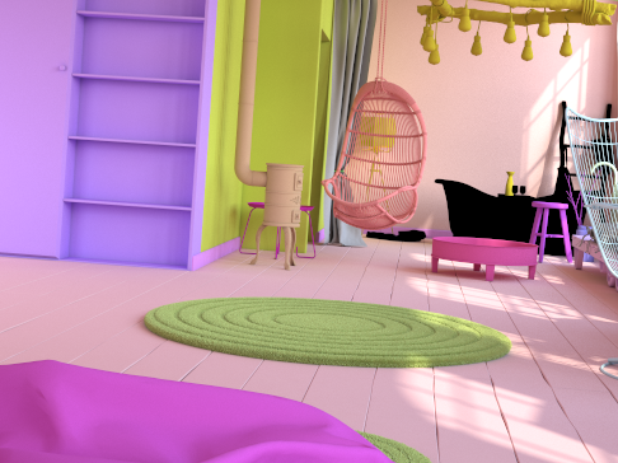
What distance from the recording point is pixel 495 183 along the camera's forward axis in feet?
44.3

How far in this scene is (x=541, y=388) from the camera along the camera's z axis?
4849mm

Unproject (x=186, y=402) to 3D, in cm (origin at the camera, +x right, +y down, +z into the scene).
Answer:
(-23, 33, 219)

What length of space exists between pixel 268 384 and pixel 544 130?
375 inches

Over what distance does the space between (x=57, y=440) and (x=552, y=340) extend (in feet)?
14.9

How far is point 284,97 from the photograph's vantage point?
34.2ft

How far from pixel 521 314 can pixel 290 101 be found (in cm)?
397

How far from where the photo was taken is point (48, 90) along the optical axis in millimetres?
8369

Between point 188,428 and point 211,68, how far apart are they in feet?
21.6

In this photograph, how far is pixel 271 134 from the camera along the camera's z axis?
10455mm

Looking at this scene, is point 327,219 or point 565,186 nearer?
point 327,219

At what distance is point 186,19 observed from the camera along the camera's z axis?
8302mm

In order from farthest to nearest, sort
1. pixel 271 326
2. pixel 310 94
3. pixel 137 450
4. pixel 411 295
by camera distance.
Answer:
1. pixel 310 94
2. pixel 411 295
3. pixel 271 326
4. pixel 137 450

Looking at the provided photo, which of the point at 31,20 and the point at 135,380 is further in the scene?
the point at 31,20

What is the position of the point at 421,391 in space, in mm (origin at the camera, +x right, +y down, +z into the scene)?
(455, 642, 4625)

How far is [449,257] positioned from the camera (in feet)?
30.2

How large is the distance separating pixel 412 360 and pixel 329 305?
1.50 meters

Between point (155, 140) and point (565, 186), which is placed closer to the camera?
point (155, 140)

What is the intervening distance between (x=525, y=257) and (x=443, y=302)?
6.05ft

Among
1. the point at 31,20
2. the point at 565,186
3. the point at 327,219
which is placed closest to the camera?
the point at 31,20

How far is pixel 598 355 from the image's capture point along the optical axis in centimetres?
581

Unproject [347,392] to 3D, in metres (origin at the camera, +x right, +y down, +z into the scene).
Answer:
(0.15, 0.63, 4.49)

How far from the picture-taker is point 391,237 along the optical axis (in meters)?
12.9
